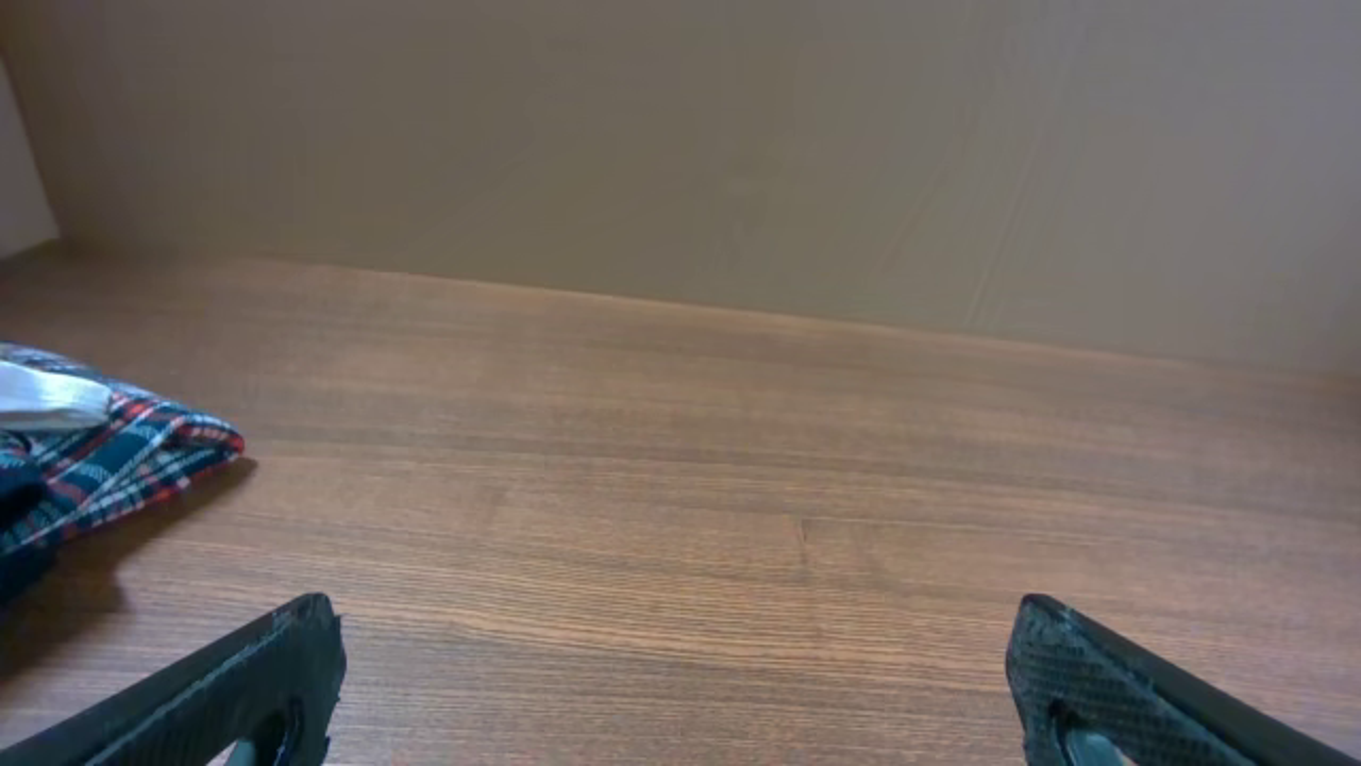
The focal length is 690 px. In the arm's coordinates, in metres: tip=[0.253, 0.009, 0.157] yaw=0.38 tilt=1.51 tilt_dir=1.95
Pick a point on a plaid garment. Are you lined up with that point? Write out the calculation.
Plaid garment: pixel (115, 467)
Going straight down, the gripper lands: below the picture
Gap right in the picture ≈ -0.247 m
Gap up in the picture ≈ 0.187 m
Picture right, in the arm's axes = (cos(yaw), sin(yaw)) = (cos(0.38), sin(0.38)) = (0.929, 0.371)
Picture up, in the arm's axes = (-sin(yaw), cos(yaw)) = (-0.371, 0.929)
Move = gap right · picture right + gap up · picture up = -0.247 · (0.929, 0.371) + 0.187 · (-0.371, 0.929) = (-0.299, 0.082) m
Goal = tip + move = (0.253, 0.009) + (-0.299, 0.082) = (-0.046, 0.091) m
Distance to move = √((-0.299)² + 0.082²) = 0.310 m
Lined up (within 0.02 m)? 0.310 ≥ 0.02, so no
